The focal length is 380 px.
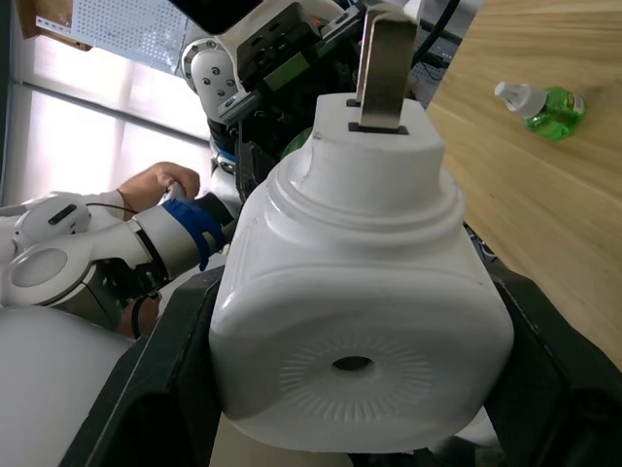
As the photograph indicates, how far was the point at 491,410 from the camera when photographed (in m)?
0.080

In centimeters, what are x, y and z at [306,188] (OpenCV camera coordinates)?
(-0.1, -0.8, 6.6)

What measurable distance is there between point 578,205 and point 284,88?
0.296m

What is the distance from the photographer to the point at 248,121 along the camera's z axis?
0.173 metres

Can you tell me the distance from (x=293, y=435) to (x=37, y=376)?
215 millimetres

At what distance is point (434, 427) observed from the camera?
83 mm

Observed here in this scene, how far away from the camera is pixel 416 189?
6.2 cm

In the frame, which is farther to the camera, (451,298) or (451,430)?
(451,430)

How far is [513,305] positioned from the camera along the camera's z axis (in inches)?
2.85

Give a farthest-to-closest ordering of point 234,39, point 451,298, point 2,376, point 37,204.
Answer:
1. point 37,204
2. point 2,376
3. point 234,39
4. point 451,298

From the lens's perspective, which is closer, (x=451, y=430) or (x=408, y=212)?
(x=408, y=212)

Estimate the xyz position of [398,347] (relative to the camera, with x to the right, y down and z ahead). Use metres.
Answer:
(0.016, 0.021, 0.068)

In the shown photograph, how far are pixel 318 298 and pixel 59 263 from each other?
0.953 ft

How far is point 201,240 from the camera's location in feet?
1.043

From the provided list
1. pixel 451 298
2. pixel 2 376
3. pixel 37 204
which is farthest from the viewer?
pixel 37 204

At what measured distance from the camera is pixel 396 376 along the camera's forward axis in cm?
7.5

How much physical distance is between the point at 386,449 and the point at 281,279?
0.183 ft

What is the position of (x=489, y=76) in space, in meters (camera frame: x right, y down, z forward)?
(0.229, -0.202, 0.487)

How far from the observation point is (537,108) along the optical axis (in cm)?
34.5

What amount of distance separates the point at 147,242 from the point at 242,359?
0.862 feet

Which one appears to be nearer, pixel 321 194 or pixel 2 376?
pixel 321 194

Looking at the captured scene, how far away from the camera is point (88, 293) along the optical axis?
277 mm

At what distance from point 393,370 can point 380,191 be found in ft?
0.117
